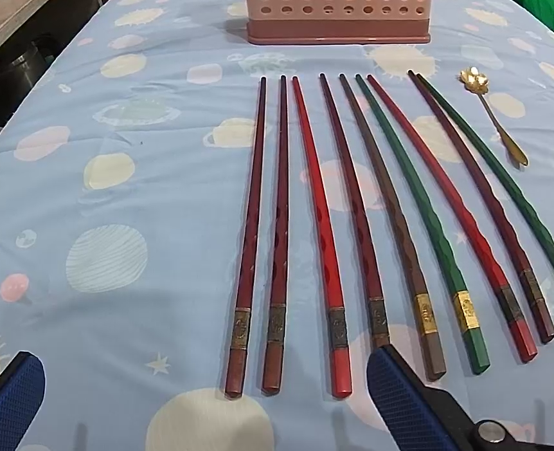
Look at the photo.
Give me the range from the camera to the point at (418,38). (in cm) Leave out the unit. 34.9
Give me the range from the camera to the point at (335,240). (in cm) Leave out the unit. 20.3
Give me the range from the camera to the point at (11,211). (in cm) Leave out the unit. 21.9
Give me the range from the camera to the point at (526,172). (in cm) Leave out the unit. 23.6
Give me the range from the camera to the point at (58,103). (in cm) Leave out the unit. 30.0
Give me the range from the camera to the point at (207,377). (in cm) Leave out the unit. 15.8
